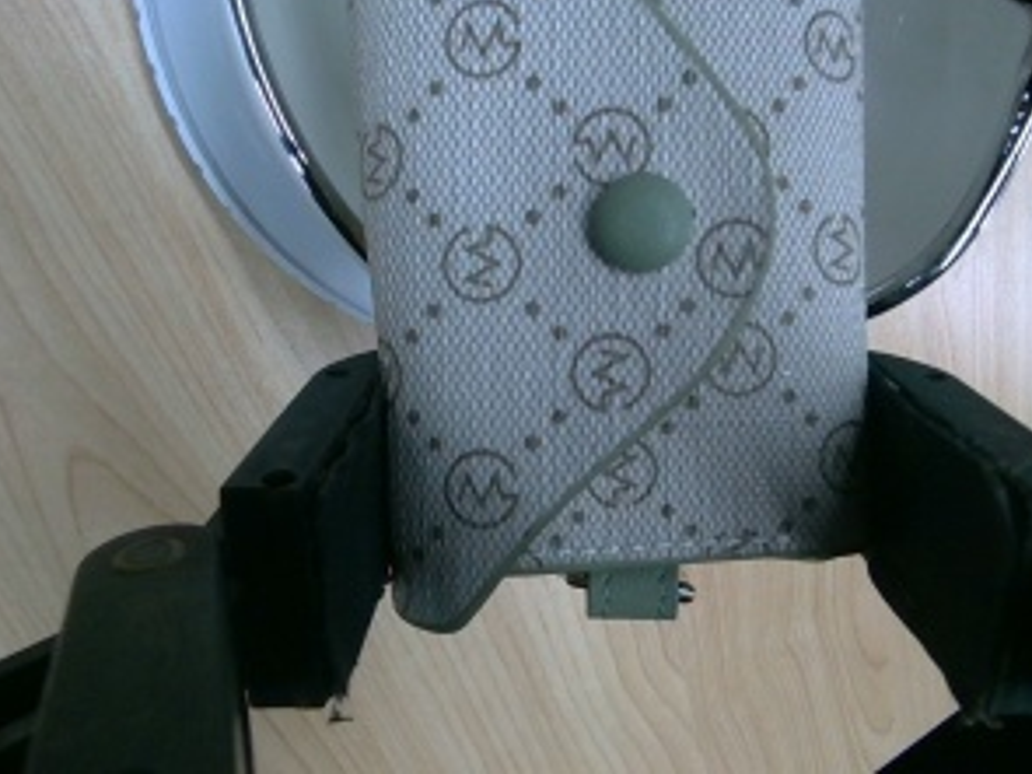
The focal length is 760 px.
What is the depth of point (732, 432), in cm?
7.8
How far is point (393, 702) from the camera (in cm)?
22.8
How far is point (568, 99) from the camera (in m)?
0.074
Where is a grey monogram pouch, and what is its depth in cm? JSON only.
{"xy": [613, 250], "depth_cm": 7.4}
